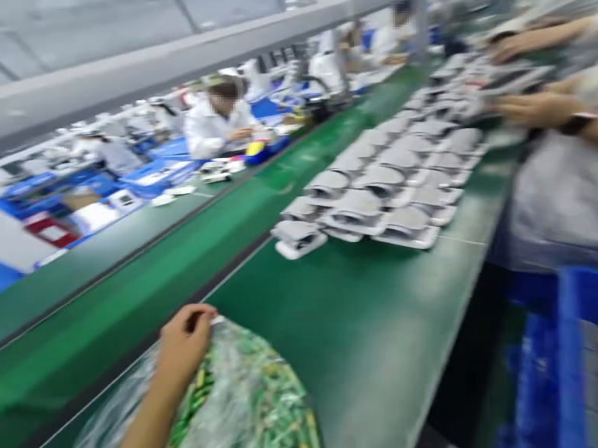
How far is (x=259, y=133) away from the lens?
3.348ft

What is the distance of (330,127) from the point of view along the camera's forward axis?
1333 millimetres

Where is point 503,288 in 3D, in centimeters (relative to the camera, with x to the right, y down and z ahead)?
(65.9, 27.5, 98.6)

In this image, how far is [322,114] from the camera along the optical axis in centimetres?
130.4

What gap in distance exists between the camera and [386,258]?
51.7cm

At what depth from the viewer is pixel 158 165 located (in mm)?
1785

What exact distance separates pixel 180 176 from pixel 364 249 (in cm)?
118.4

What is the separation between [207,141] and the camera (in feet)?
4.08

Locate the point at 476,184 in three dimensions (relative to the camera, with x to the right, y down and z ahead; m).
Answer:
(0.349, -0.109, 0.566)

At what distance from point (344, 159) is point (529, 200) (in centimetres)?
48.2

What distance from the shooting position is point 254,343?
37.7 cm

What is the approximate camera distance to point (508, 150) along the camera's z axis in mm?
693

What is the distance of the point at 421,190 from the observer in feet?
1.60

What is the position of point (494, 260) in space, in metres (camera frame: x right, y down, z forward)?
(0.575, 0.142, 0.884)
